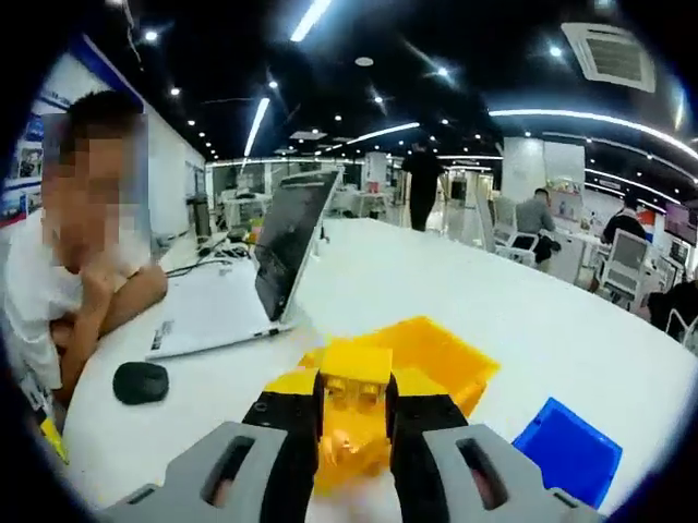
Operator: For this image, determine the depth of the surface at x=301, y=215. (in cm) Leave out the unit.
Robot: 37.5
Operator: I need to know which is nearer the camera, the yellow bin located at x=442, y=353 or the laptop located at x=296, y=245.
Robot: yellow bin
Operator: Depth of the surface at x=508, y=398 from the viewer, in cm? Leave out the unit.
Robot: 19.7
